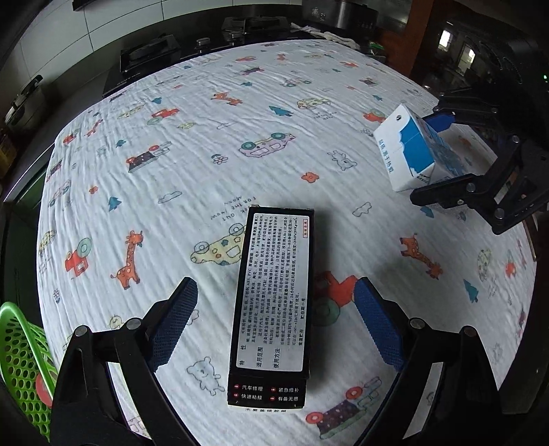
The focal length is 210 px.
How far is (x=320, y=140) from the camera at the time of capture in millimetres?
206

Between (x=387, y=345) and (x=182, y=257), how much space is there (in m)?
0.14

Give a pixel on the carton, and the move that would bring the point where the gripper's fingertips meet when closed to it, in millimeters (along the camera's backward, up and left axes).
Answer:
(415,151), offset (14, 83, -95)

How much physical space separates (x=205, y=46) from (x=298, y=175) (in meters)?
0.59

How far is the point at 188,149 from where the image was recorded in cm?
19.4

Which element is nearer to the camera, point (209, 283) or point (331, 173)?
point (209, 283)

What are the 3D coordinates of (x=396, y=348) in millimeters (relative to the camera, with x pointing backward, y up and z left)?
(-62, -49, -47)

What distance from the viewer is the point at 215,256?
0.472 ft

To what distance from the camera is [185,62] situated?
1.138 feet

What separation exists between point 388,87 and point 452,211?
0.928 feet

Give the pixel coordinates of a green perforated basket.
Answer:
(20,370)

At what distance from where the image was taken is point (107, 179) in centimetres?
17.6

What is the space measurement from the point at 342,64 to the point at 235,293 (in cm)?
46.6

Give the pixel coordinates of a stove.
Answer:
(192,45)

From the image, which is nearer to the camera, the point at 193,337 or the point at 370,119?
the point at 193,337

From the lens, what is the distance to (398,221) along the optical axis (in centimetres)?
16.3

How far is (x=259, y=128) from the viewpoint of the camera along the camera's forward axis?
212mm

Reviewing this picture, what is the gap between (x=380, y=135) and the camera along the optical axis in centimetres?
14.8

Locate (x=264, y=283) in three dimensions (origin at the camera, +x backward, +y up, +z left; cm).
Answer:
(-11.8, -3.6, 0.7)

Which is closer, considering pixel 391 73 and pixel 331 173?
pixel 331 173

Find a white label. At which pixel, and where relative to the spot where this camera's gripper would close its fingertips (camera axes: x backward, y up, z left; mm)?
[270, 302], offset (18, -11, 3)
